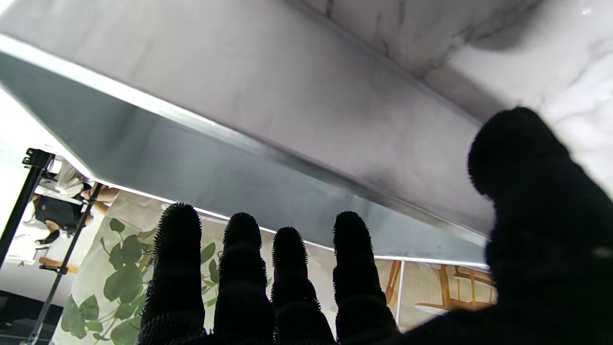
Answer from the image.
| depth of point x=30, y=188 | 20.2 inches |
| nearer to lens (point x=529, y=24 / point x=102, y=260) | point x=529, y=24 |
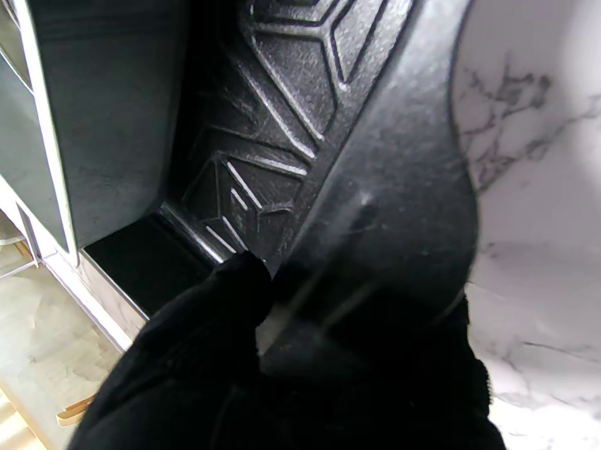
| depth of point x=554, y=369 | 5.0 inches |
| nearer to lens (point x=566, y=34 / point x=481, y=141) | point x=566, y=34 |
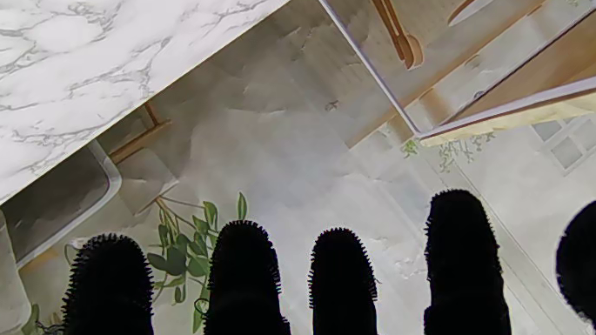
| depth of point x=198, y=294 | 25.6 inches |
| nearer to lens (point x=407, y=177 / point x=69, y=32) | point x=69, y=32 |
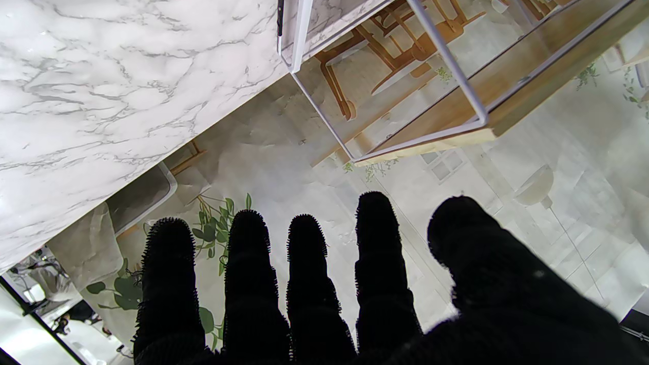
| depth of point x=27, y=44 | 5.6 inches |
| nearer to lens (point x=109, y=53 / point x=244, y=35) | point x=109, y=53 |
